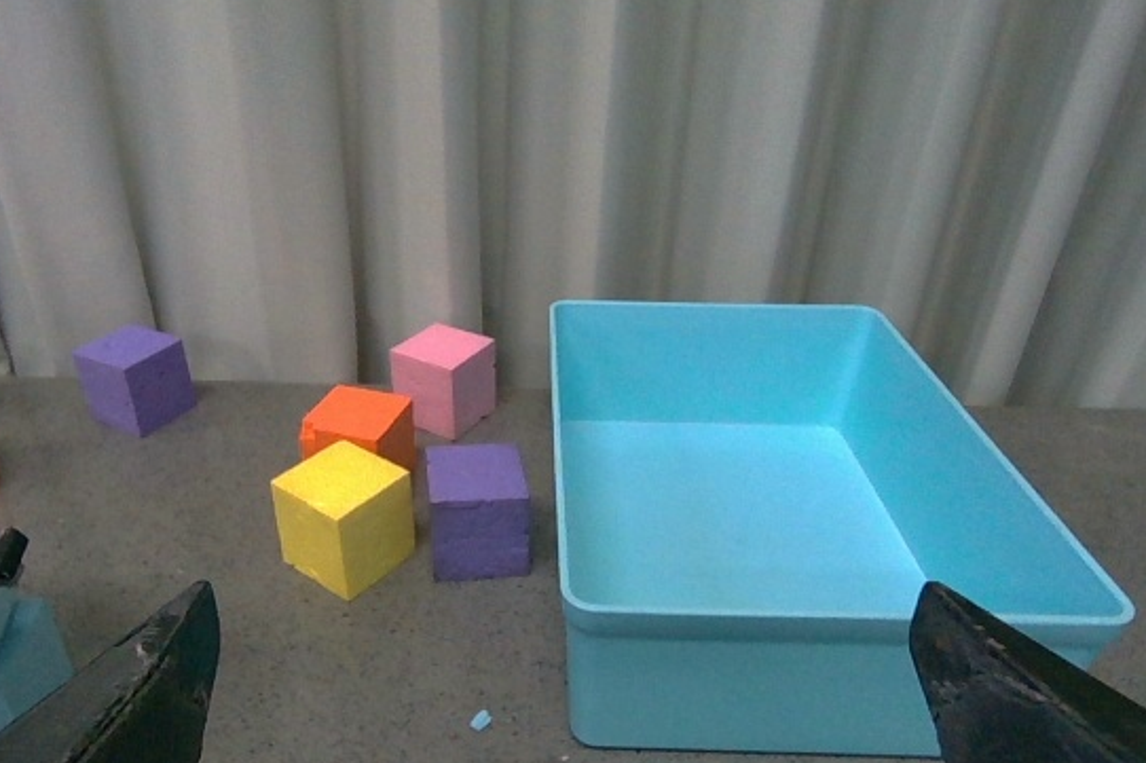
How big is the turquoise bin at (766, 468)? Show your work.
Actual span ≈ 27.9 cm
Opposite edges: (559, 525), (1071, 534)
Apparent span = √((1071 - 559)² + (534 - 525)²) = 512 px
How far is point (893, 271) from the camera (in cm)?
67.0
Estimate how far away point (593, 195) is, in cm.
66.2
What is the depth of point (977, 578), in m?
0.45
